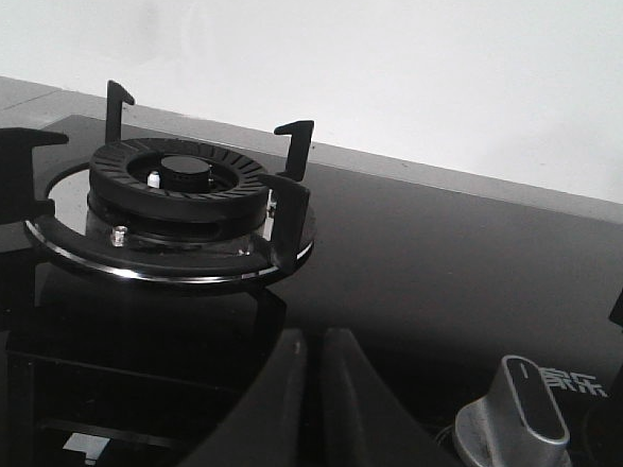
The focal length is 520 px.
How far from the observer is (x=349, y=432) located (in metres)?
0.076

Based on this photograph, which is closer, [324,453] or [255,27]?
[324,453]

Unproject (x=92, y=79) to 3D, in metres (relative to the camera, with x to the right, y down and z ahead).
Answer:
(-0.235, -0.166, 0.565)

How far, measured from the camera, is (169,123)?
535 mm

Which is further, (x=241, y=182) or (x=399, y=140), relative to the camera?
(x=399, y=140)

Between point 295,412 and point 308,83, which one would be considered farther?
point 308,83

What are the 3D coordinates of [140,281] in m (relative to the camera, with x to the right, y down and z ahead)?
(-0.085, 0.024, 0.262)

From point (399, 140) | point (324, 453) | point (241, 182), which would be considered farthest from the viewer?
point (399, 140)

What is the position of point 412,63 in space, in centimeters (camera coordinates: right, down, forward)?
(10.6, -18.0, 54.8)

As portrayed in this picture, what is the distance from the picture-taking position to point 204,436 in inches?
7.38

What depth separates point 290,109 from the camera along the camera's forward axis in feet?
1.875

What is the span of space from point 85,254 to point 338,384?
0.209 meters

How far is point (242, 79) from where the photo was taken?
1.833 feet

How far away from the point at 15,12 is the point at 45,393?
49.4cm

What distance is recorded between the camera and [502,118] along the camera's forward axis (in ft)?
1.871

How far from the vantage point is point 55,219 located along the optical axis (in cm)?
27.8

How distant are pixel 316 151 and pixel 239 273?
11.93 inches

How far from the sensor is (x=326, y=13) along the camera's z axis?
530 mm

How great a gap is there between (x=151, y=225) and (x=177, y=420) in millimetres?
125

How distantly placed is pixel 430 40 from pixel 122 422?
0.480 metres

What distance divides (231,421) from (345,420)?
0.055 ft

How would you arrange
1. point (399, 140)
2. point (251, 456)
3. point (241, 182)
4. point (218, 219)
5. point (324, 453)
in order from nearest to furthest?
point (251, 456) < point (324, 453) < point (218, 219) < point (241, 182) < point (399, 140)

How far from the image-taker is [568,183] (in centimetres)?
60.0
